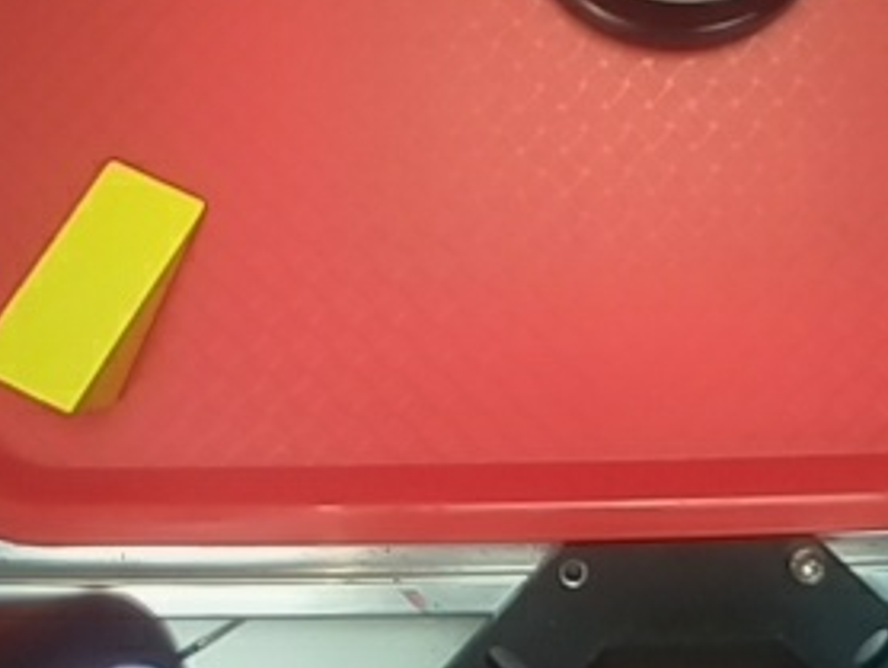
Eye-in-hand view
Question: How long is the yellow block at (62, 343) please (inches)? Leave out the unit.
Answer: 2.7

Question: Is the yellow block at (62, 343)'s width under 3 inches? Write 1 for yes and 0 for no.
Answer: 1

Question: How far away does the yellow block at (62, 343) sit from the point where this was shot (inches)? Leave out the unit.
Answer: 11.1

